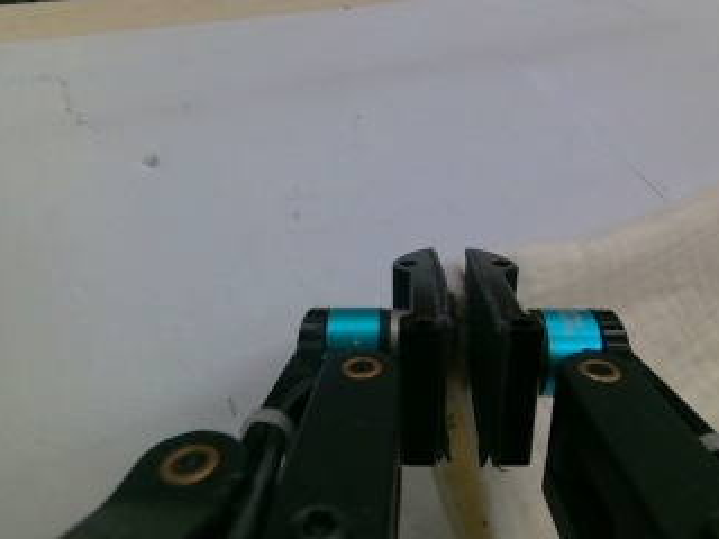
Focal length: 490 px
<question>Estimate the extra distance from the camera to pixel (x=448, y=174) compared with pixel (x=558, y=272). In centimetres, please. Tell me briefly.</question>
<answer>Close to 3.3 cm.</answer>
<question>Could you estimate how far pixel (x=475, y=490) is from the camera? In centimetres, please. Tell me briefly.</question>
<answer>Depth: 10.4 cm.</answer>
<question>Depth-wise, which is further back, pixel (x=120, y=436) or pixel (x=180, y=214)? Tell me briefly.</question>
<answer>Pixel (x=180, y=214) is farther.</answer>
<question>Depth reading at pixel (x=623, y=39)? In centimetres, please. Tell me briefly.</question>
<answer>28.1 cm.</answer>
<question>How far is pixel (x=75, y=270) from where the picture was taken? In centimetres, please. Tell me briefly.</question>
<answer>Looks like 15.8 cm.</answer>
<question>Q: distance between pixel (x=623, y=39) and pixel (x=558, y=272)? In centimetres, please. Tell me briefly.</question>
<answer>20.6 cm</answer>
